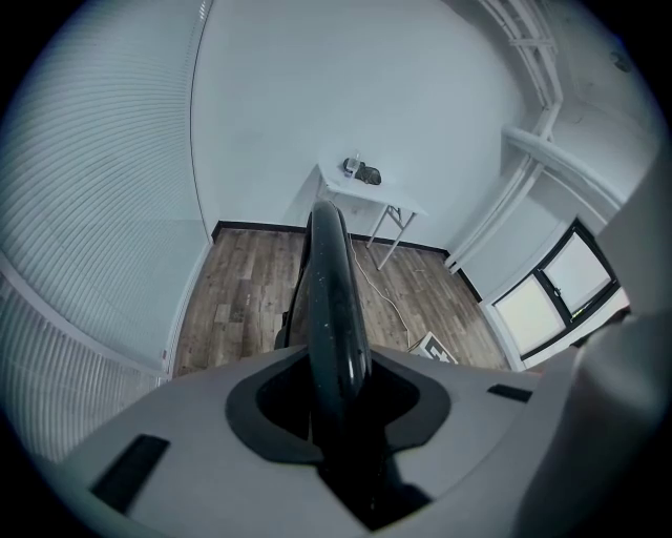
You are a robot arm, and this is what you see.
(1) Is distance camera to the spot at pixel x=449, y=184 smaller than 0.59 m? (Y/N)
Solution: N
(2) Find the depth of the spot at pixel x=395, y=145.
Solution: 1.12 m
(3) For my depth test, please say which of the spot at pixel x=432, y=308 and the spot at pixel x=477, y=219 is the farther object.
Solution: the spot at pixel x=477, y=219
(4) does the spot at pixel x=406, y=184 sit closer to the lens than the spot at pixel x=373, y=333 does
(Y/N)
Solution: N
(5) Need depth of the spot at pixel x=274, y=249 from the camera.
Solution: 1.43 m
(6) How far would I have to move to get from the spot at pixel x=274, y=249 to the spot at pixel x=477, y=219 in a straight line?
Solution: 2.90 m
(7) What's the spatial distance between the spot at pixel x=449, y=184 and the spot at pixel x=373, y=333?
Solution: 1.82 m
